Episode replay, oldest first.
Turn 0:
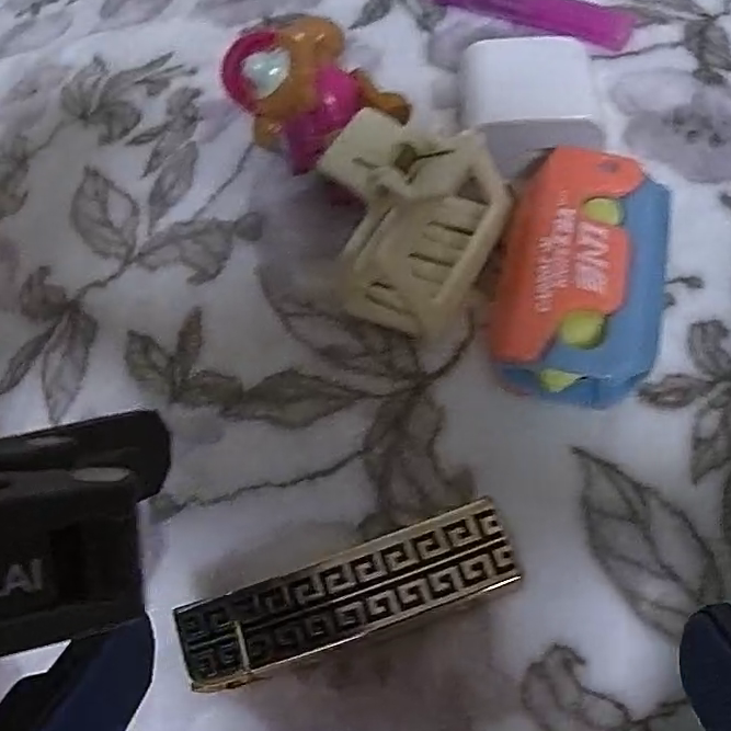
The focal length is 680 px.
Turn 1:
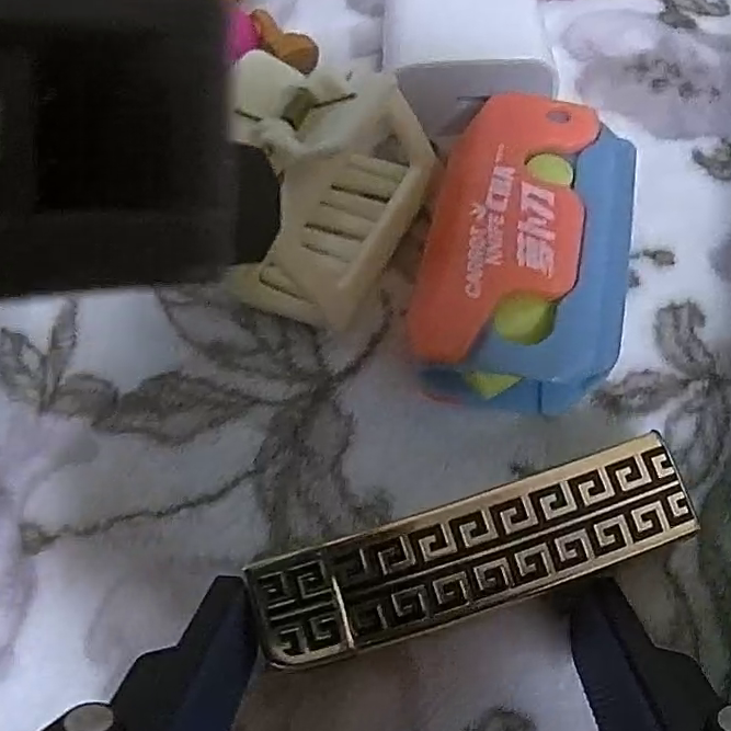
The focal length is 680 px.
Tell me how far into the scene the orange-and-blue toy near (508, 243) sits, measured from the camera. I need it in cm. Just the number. 12.5
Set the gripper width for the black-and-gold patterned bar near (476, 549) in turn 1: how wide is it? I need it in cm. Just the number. 2.0
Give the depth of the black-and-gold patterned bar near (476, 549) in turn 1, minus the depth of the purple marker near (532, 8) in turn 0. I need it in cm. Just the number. -10.6
